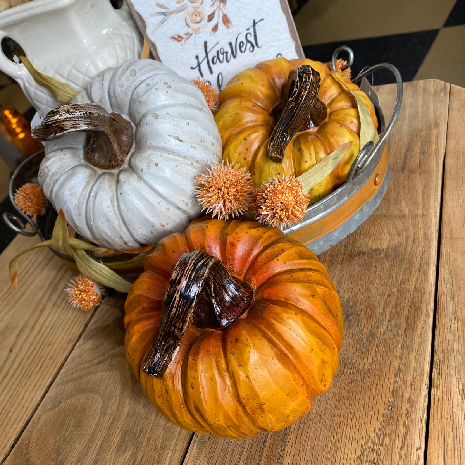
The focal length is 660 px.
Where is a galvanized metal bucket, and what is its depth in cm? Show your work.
Position in the image: (315, 219)
Edge pixels: (8, 224), (388, 171)
Size in the image = √((388 - 8)² + (224 - 171)²) = 384 px
Physical size ≈ 37.0 cm
Depth = focal length × physical size / size in the image = 660 × 37.0 / 384 = 63.6 cm
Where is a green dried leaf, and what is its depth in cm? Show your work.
Position in the image: (364, 119)
Edge pixels: (334, 74), (374, 142)
Size in the image = √((374 - 334)² + (142 - 74)²) = 79 px
Physical size ≈ 7.5 cm
Depth = focal length × physical size / size in the image = 660 × 7.5 / 79 = 62.7 cm
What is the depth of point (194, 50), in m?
0.72
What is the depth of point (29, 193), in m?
0.71
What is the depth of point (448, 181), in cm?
68.7
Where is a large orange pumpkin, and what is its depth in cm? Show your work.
Position in the image: (243, 348)
Edge pixels: (167, 417), (302, 246)
Size in the image = √((302 - 167)² + (417 - 246)²) = 218 px
Physical size ≈ 17.1 cm
Depth = focal length × physical size / size in the image = 660 × 17.1 / 218 = 51.8 cm
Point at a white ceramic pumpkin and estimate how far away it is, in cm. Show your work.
Position in the image: (142, 160)
Edge pixels: (80, 234), (179, 76)
Size in the image = √((179 - 80)² + (234 - 76)²) = 186 px
Physical size ≈ 17.2 cm
Depth = focal length × physical size / size in the image = 660 × 17.2 / 186 = 61.0 cm
